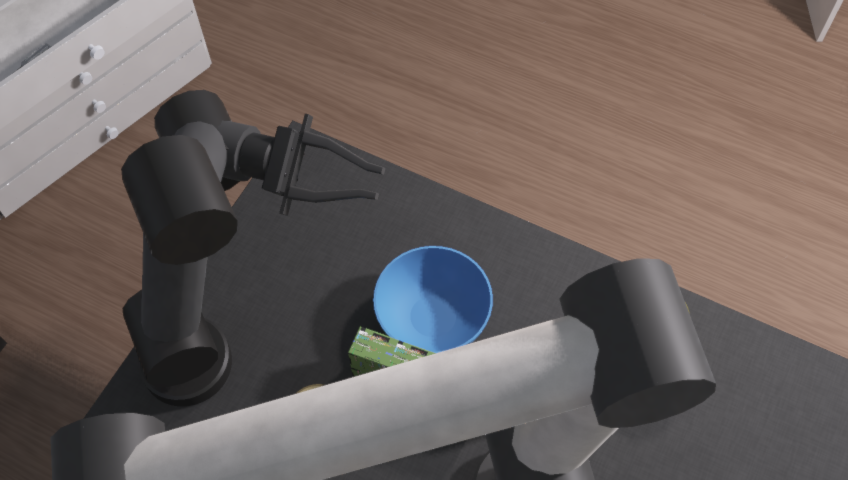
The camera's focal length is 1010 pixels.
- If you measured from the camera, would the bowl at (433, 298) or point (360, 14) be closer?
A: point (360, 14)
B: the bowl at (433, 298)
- B
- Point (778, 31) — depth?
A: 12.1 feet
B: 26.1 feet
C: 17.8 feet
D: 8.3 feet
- D
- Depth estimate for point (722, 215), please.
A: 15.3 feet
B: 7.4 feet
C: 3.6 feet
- B
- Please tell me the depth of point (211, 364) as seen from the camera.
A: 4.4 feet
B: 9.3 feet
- A
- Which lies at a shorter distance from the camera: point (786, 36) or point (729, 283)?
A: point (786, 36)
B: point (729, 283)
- B
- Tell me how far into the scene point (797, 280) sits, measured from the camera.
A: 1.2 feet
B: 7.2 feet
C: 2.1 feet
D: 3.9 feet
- B
